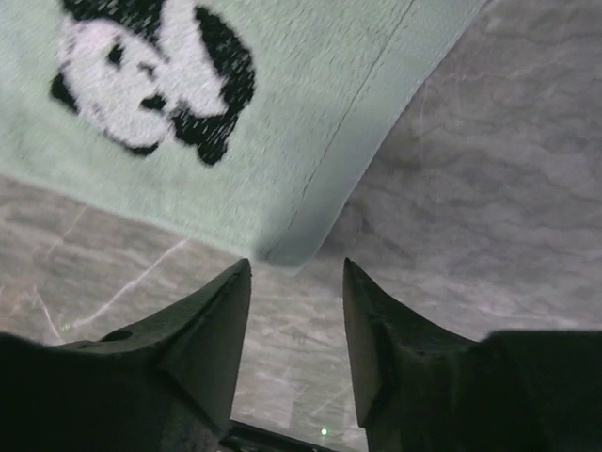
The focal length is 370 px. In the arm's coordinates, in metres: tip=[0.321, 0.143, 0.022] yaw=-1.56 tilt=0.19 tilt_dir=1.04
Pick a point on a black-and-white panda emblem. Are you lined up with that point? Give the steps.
Black-and-white panda emblem: pixel (155, 71)
Spot straight below the gripper: (299, 252)
Offset right in the picture ≈ -0.041 m
Offset up in the picture ≈ 0.074 m
Picture right, in the arm's axes = (cos(yaw), sin(yaw)) = (cos(-1.56), sin(-1.56)) = (0.011, -1.000)
Picture up, in the arm's axes = (-sin(yaw), cos(yaw)) = (1.000, 0.011)
Move = offset right × picture right + offset up × picture up = -0.041 × (0.011, -1.000) + 0.074 × (1.000, 0.011) = (0.074, 0.042) m
Goal = tip + move = (0.321, 0.143) + (0.074, 0.042) = (0.395, 0.185) m
Distance to move = √(0.074² + 0.042²) = 0.085 m
Lined up (within 0.02 m)? 0.085 ≥ 0.02, so no
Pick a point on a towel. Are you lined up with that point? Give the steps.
Towel: pixel (224, 122)
Spot straight below the gripper: (299, 252)
Offset right in the picture ≈ -0.023 m
Offset up in the picture ≈ 0.058 m
Picture right, in the arm's axes = (cos(yaw), sin(yaw)) = (cos(-1.56), sin(-1.56)) = (0.011, -1.000)
Picture up, in the arm's axes = (-sin(yaw), cos(yaw)) = (1.000, 0.011)
Move = offset right × picture right + offset up × picture up = -0.023 × (0.011, -1.000) + 0.058 × (1.000, 0.011) = (0.058, 0.024) m
Goal = tip + move = (0.321, 0.143) + (0.058, 0.024) = (0.379, 0.167) m
Distance to move = √(0.058² + 0.024²) = 0.063 m
Lined up (within 0.02 m)? 0.063 ≥ 0.02, so no
